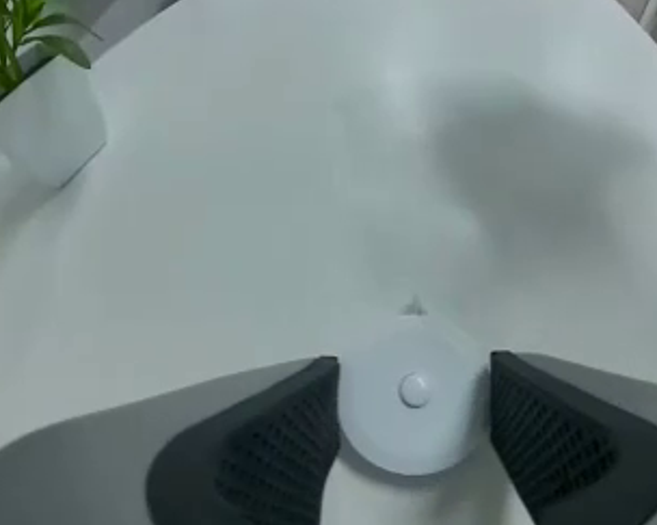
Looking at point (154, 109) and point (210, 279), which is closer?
point (210, 279)

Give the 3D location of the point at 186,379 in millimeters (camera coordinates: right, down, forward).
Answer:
(-56, 47, 130)

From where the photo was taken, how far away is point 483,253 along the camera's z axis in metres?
0.133

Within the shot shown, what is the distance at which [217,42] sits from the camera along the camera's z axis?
251 millimetres

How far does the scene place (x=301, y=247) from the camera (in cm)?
14.8

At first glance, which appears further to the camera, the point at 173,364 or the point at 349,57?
the point at 349,57

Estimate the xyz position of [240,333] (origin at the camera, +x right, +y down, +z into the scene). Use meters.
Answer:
(-0.035, 0.029, 0.135)

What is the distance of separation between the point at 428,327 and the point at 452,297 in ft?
0.097

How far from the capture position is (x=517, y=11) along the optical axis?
24.0 centimetres

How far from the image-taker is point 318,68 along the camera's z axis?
0.695ft

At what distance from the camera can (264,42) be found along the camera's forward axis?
0.240 meters

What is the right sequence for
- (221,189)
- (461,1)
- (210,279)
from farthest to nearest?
(461,1), (221,189), (210,279)

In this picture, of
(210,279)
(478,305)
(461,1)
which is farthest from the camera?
(461,1)

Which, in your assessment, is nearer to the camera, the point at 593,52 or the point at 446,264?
the point at 446,264

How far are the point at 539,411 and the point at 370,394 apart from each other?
5.0cm

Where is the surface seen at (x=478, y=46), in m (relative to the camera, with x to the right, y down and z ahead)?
(0.119, -0.179, 0.210)

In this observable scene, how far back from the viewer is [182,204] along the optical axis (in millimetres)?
169

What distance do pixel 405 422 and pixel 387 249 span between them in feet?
0.235

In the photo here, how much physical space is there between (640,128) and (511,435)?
230mm

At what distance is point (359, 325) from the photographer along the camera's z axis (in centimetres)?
12.9

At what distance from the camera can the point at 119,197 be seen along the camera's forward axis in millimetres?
178

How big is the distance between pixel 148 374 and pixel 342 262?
3.69 inches

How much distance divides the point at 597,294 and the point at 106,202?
259mm
